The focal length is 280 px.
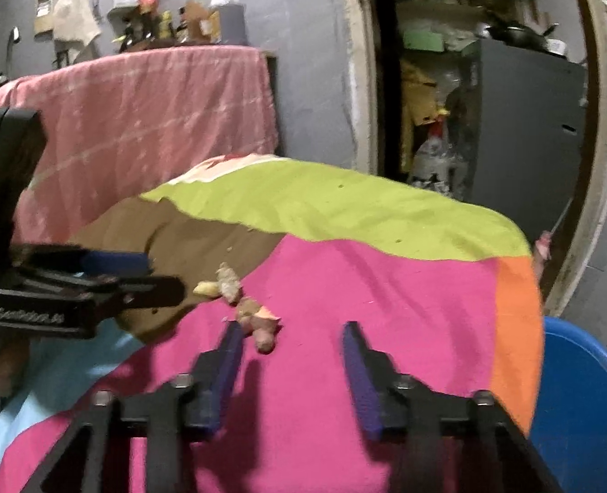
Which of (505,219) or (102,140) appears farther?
(102,140)

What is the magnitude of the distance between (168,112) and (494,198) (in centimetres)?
106.4

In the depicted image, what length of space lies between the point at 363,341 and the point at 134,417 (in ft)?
0.28

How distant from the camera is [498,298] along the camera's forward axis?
0.423 ft

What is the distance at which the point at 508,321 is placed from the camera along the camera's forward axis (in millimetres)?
115

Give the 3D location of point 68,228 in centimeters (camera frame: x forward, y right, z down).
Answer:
(28.9, -32.9, -3.0)

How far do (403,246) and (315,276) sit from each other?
0.231 feet

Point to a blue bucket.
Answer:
(581, 430)

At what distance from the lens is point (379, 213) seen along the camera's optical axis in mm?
246

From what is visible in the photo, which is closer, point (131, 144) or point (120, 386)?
point (120, 386)

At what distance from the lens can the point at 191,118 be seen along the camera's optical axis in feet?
1.46

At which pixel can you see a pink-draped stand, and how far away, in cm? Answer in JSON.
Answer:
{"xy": [133, 113], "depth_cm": 34.2}

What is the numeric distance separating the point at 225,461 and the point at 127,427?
5.2cm

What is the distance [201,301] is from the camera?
0.17 meters

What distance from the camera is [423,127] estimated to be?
1.37m

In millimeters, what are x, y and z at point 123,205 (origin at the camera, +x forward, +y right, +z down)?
(307, -233, -55)

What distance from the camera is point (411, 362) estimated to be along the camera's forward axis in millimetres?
117

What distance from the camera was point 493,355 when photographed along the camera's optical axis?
10.4 cm

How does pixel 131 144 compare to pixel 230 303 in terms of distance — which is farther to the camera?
pixel 131 144
